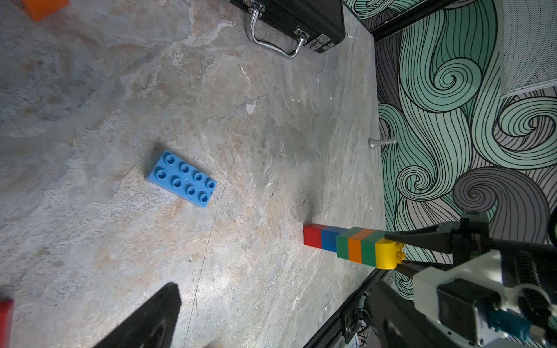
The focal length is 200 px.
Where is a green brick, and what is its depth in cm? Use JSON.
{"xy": [343, 237], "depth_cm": 29.6}
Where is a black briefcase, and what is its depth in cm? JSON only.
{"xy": [310, 21], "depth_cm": 32.1}
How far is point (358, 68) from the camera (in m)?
0.58
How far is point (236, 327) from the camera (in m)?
0.27
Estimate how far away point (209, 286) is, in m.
0.24
